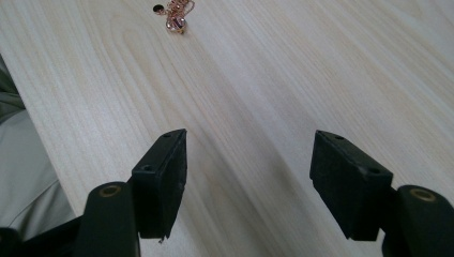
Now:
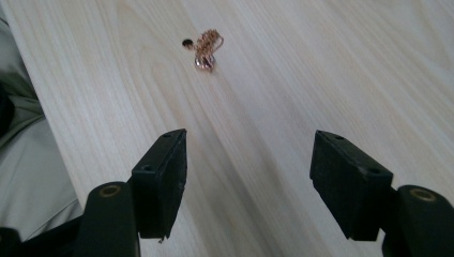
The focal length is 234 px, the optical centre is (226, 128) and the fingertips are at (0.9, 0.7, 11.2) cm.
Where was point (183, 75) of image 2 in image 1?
[155, 39]
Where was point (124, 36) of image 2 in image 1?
[94, 6]
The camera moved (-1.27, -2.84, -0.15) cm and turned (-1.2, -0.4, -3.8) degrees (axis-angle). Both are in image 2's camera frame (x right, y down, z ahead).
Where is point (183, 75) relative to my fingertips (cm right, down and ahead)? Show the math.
Same point in image 1: (155, 39)
Lens distortion: small
Without the rotation = (155, 39) rotated by (1.2, 0.4, 3.8) degrees = (162, 29)
Disparity in y = 29 - 75 = -46 px
Pixels from centre = 29 - 128 = -99 px
Depth = (focal length · move down - pixels from centre · move ahead) / disparity = (234 · (-2.84) - (-99) · (-0.15)) / (-46) = (-664.56 - 14.85) / (-46) = -679.41 / (-46) = 14.8 cm
Right of the camera = (x - centre x) · depth / focal length = (183 - 226) · 14.8 / 234 = -2.7 cm
Down from the camera = (y - centre y) · depth / focal length = (75 - 128) · 14.8 / 234 = -3.4 cm
From the fingertips = (right, down, depth) - fingertips = (-2.7, -3.4, 14.8) - (0.9, 0.7, 11.2) = (-3.6, -4.1, 3.6) cm
Would the fingertips close on that exact spot? no
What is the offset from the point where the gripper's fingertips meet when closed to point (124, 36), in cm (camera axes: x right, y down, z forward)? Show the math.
Same point in image 1: (94, 6)
Lens distortion: small
Without the rotation = (94, 6) rotated by (1.2, 0.4, 3.8) degrees = (103, -8)
Disparity in y = -8 - 36 = -44 px
Pixels from centre = -8 - 128 = -136 px
Depth = (focal length · move down - pixels from centre · move ahead) / disparity = (234 · (-2.84) - (-136) · (-0.15)) / (-44) = (-664.56 - 20.4) / (-44) = -684.96 / (-44) = 15.6 cm
Right of the camera = (x - centre x) · depth / focal length = (124 - 226) · 15.6 / 234 = -6.8 cm
Down from the camera = (y - centre y) · depth / focal length = (36 - 128) · 15.6 / 234 = -6.1 cm
From the fingertips = (right, down, depth) - fingertips = (-6.8, -6.1, 15.6) - (0.9, 0.7, 11.2) = (-7.7, -6.8, 4.4) cm
Would the fingertips close on that exact spot? no
